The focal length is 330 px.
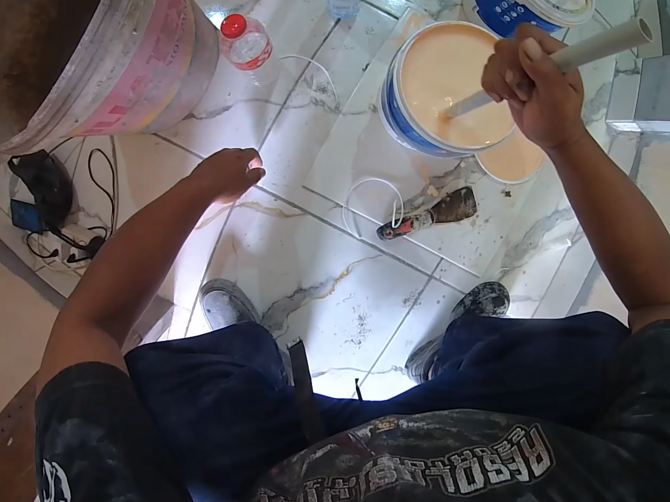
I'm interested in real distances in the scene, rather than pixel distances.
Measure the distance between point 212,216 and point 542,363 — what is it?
57.9cm

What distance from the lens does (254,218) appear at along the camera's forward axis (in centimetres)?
61.1

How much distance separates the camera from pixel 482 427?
0.24 m

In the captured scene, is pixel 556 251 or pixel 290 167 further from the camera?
pixel 556 251

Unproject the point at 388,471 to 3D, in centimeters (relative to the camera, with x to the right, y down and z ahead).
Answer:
(3.1, 14.8, 18.5)

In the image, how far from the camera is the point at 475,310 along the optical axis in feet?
2.05

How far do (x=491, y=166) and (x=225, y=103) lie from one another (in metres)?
0.52

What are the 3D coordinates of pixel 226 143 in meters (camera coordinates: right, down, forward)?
(-0.203, -0.197, 0.571)

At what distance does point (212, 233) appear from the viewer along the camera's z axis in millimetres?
613

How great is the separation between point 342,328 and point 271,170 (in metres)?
0.34

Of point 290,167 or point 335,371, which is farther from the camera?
point 335,371

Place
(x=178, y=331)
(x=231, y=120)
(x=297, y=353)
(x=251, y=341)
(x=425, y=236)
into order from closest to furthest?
(x=297, y=353) < (x=251, y=341) < (x=231, y=120) < (x=425, y=236) < (x=178, y=331)

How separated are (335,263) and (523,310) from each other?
454 mm

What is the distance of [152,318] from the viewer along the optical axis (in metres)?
0.57

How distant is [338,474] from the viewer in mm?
211

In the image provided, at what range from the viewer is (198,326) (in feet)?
2.21

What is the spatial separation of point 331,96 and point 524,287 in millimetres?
579

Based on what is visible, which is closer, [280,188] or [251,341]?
[251,341]

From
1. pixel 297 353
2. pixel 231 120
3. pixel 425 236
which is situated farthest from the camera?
pixel 425 236

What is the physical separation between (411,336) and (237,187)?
470 mm

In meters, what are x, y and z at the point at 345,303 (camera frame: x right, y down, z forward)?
(0.021, 0.105, 0.662)

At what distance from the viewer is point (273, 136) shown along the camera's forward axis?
56.9 centimetres

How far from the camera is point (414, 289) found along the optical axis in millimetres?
659
